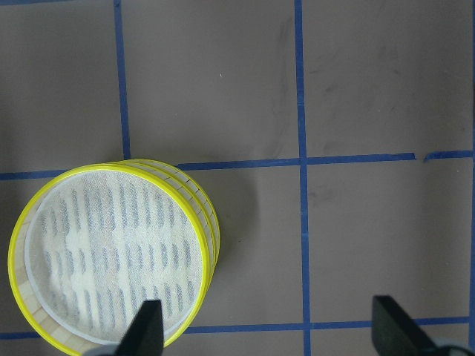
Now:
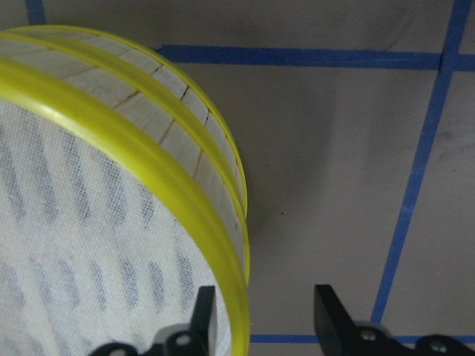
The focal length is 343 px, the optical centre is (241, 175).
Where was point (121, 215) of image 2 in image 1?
[162, 222]
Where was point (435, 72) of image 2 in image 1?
[298, 166]
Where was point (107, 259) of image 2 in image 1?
[155, 242]
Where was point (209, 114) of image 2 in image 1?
[198, 190]
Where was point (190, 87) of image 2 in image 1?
[190, 179]
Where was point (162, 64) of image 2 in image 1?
[178, 171]
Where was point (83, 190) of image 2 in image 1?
[149, 212]
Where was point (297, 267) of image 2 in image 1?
[252, 274]
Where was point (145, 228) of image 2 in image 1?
[171, 227]
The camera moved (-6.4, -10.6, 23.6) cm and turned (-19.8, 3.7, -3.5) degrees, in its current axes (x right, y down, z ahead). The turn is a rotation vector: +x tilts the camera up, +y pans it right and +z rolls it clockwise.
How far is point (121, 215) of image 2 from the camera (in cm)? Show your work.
In image 1: (162, 222)
Lens distortion: small
Corrected for the turn = (162, 222) rotated by (19.8, -3.7, 3.5) degrees = (138, 96)
Shift in y = 96 - 215 = -119 px
Pixels from centre = 96 - 175 = -79 px
Depth = (focal length * move down - pixels from centre * move ahead) / shift = (343 * (-10.6) - (-79) * 23.6) / (-119) = (-3635.8 - (-1864.4)) / (-119) = -1771.4 / (-119) = 14.9 cm
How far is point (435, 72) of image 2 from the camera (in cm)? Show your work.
In image 1: (298, 166)
Lens distortion: small
Corrected for the turn = (298, 166) rotated by (19.8, -3.7, 3.5) degrees = (283, 45)
Shift in x = 283 - 435 = -152 px
Pixels from centre = 283 - 241 = 42 px
Depth = (focal length * move right - pixels from centre * move ahead) / shift = (343 * (-6.4) - 42 * 23.6) / (-152) = (-2195.2 - 991.2) / (-152) = -3186.4 / (-152) = 21.0 cm
